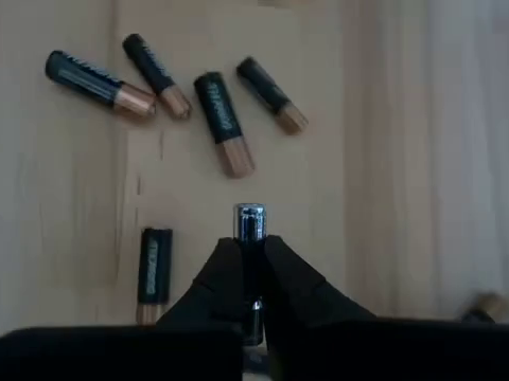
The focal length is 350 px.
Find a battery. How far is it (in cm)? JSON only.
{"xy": [249, 224], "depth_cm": 9.9}
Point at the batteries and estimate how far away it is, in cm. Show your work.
Location: (223, 122)
Edges: (205, 73), (242, 177)
Apparent size = √((242 − 205)² + (177 − 73)²) = 110 px
Real size ≈ 5.0 cm
Distance = focal length × real size / apparent size = 350 × 5.0 / 110 = 15.9 cm
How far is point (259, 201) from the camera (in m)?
0.166
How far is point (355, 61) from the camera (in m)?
0.179
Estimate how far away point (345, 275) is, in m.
0.168
